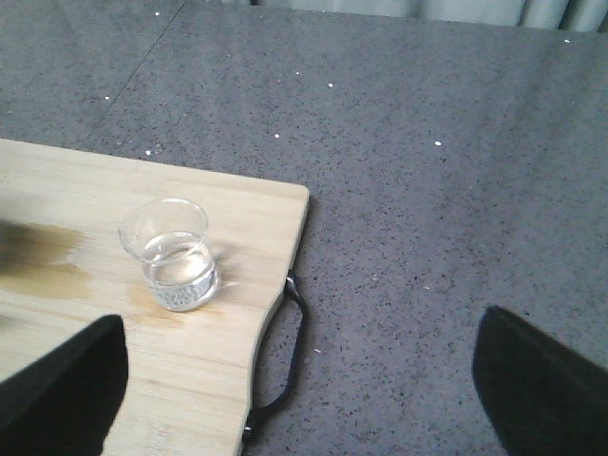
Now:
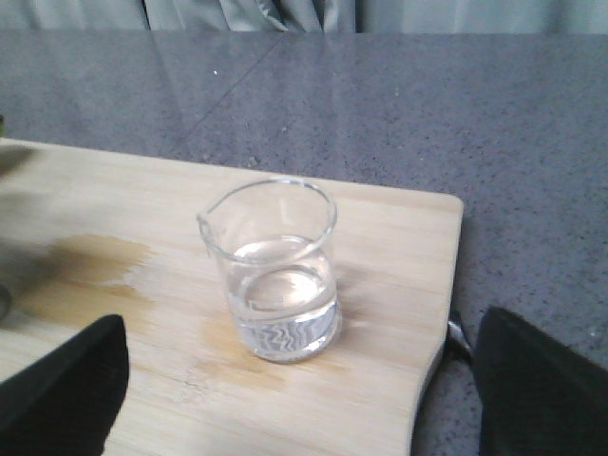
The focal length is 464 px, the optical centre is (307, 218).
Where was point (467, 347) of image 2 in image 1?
[296, 293]
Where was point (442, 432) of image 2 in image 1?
[278, 342]
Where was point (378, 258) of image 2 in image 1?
[247, 237]
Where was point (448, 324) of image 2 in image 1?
[287, 279]
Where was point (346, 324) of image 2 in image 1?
[223, 284]
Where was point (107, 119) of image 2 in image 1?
[25, 101]
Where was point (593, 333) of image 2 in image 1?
[374, 278]
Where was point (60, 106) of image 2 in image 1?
out of view
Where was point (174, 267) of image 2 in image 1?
[103, 248]
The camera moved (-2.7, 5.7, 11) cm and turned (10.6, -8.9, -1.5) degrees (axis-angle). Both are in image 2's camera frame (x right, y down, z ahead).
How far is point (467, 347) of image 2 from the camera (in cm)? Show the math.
Match in image 1: (296, 293)
Lens distortion: small
Without the rotation = (296, 293) rotated by (-10.6, 8.9, 1.5) degrees = (367, 387)
Disparity in x = 367 - 467 = -100 px
Pixels from centre = 367 - 307 = 60 px
Depth = (focal length * move right - pixels from centre * move ahead) / disparity = (464 * (-2.7) - 60 * 11) / (-100) = (-1252.8 - 660) / (-100) = -1912.8 / (-100) = 19.1 cm
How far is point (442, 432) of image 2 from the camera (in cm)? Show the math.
Match in image 1: (278, 342)
Lens distortion: small
Without the rotation = (278, 342) rotated by (-10.6, 8.9, 1.5) degrees = (346, 441)
Disparity in x = 346 - 442 = -96 px
Pixels from centre = 346 - 307 = 39 px
Depth = (focal length * move right - pixels from centre * move ahead) / disparity = (464 * (-2.7) - 39 * 11) / (-96) = (-1252.8 - 429) / (-96) = -1681.8 / (-96) = 17.5 cm
